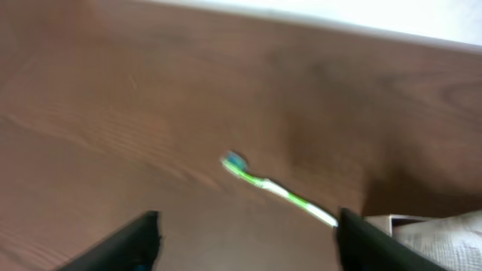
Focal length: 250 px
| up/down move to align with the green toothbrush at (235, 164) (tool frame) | down 5.4 inches |
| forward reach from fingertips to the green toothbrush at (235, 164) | 10.0 inches |
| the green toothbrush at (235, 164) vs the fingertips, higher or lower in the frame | higher |
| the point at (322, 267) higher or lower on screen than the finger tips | lower |
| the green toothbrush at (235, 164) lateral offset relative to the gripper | left 0.4 inches |
